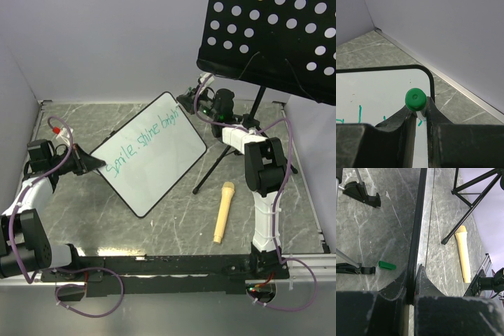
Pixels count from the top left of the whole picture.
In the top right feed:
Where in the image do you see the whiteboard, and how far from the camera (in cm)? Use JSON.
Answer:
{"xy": [364, 87], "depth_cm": 20.2}

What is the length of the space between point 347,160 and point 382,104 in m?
0.172

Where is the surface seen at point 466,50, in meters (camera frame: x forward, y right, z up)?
(0.329, 0.114, 0.081)

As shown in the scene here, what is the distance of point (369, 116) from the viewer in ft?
0.653

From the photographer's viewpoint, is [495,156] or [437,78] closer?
[495,156]

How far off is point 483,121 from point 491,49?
168 millimetres

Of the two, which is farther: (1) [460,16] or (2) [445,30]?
(2) [445,30]

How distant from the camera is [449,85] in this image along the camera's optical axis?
1.336 feet

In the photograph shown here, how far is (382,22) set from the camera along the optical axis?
63.0 cm

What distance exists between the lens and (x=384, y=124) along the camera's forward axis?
0.079 m

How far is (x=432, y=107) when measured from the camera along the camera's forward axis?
11.1 cm

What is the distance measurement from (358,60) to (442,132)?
0.572 meters

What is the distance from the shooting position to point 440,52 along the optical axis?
41.7 centimetres

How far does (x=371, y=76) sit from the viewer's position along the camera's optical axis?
202mm

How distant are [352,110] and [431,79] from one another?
121 millimetres

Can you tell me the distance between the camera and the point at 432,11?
34.6 cm

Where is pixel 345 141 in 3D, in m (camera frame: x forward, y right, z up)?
(0.033, -0.017, -0.014)

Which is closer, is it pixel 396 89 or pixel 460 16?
pixel 396 89

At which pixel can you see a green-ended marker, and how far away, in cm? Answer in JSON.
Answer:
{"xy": [415, 99], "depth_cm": 9.2}
